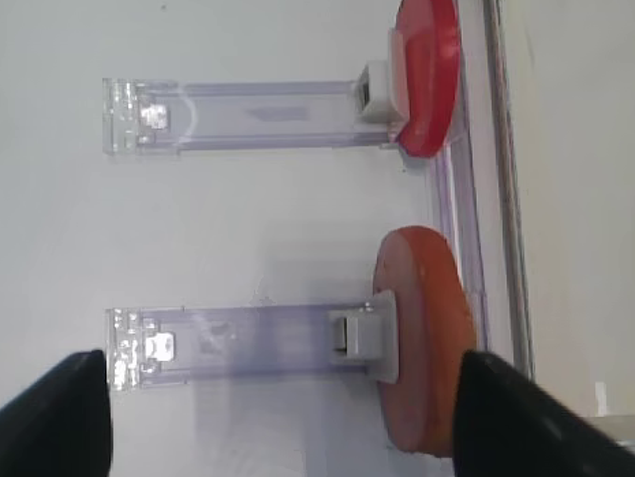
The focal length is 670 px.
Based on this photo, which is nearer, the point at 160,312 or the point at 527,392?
the point at 527,392

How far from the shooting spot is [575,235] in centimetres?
35.9

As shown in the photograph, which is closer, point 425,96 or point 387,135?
point 425,96

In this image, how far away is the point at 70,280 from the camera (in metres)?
0.320

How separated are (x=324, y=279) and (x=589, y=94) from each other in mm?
176

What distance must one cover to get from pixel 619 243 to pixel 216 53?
0.232 m

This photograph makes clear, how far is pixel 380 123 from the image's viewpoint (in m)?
0.339

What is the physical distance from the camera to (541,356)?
0.349 meters

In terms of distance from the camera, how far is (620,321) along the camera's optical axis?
14.03 inches

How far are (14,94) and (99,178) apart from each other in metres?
0.060

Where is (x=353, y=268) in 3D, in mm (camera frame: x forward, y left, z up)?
(340, -18, -15)

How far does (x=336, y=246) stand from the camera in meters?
0.341

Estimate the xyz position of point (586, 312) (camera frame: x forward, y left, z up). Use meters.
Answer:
(0.355, -0.137, -0.038)

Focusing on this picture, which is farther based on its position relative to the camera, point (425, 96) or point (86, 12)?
point (86, 12)

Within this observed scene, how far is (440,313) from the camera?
244 millimetres

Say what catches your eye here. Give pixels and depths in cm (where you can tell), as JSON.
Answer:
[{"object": "tomato slice", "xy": [432, 58], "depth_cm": 28.3}, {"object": "clear holder", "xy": [235, 342]}]

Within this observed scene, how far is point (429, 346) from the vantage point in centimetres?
24.4

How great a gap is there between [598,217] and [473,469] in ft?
0.924
